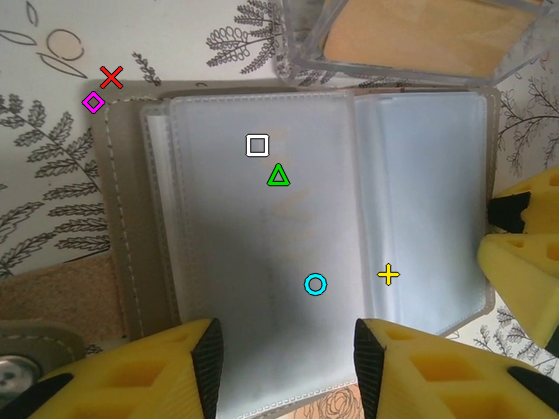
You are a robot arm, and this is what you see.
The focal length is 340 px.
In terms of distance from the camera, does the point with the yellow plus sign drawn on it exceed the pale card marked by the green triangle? yes
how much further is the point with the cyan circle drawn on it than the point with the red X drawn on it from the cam 2.2 cm
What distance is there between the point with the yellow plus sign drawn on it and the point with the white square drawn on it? 6.7 cm
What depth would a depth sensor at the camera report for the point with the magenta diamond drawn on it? 8.4 cm
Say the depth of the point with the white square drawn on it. 9.6 cm
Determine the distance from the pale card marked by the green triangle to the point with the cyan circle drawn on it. 3.7 cm
